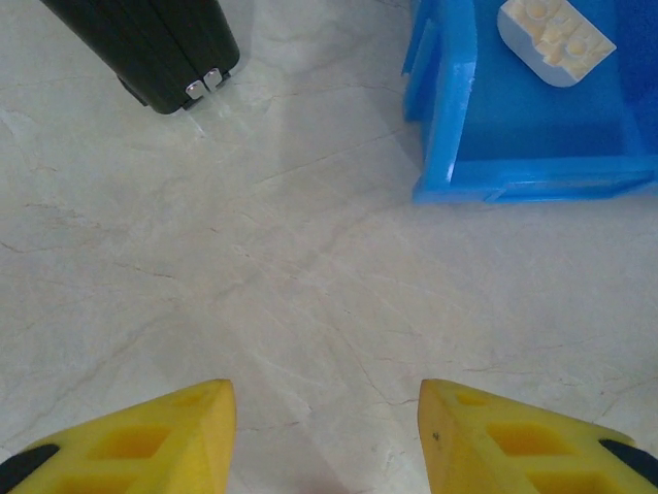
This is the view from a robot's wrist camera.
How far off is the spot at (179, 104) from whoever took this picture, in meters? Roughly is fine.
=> Depth: 0.24 meters.
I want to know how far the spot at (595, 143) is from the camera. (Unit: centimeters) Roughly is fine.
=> Roughly 25 centimeters.
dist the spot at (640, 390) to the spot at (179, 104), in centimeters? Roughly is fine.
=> Roughly 32 centimeters in a straight line.
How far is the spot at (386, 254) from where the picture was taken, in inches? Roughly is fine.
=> Depth: 10 inches.
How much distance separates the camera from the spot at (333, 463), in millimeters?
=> Roughly 241 millimeters.
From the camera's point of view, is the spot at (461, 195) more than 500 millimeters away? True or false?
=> False.
